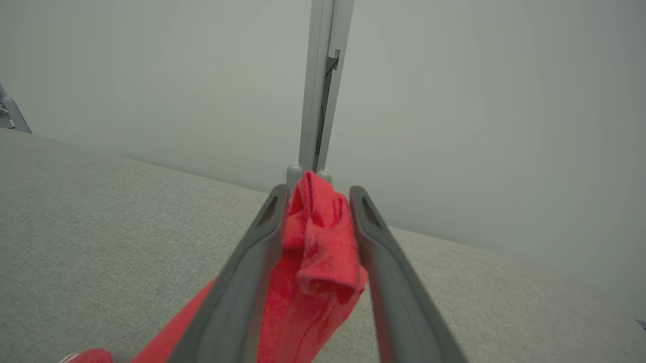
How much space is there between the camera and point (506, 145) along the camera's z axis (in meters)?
0.44

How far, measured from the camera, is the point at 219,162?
61.5 centimetres

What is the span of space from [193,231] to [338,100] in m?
0.34

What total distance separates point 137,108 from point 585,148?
3.020 feet

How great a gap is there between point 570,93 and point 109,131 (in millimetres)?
1000

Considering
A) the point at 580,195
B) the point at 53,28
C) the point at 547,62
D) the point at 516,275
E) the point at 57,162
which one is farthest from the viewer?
the point at 53,28

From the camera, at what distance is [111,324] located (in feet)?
0.57

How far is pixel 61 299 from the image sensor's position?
0.594 ft

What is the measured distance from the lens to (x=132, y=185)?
316 millimetres

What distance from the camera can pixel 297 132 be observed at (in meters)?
0.53

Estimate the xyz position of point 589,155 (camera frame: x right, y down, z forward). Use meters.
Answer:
(0.465, -0.041, 0.407)

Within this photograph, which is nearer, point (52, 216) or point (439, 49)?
point (52, 216)

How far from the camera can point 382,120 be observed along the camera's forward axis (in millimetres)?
471

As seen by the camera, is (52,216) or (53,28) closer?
(52,216)

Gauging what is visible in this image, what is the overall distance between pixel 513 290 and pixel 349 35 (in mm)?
424

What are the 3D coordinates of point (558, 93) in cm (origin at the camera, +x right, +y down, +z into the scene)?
(37.4, -13.6, 37.3)

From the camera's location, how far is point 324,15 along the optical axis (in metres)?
0.40
